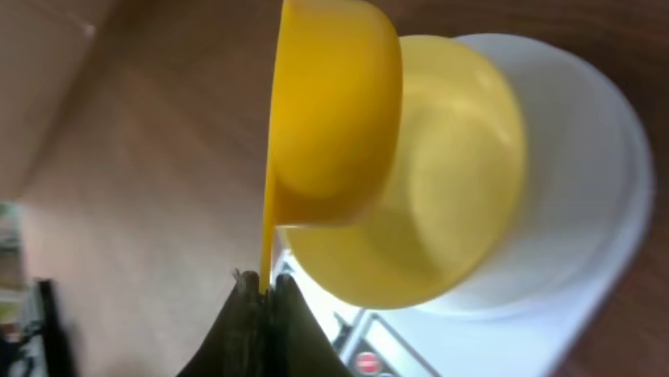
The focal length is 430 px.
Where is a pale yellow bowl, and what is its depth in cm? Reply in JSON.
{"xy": [389, 259], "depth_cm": 20.8}
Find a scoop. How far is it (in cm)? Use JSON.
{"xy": [336, 97], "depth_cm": 10.1}
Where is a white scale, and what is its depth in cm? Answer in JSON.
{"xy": [501, 328], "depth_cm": 18.3}
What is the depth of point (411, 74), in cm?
21.4
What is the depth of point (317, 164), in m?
0.10
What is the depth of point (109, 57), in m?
0.76
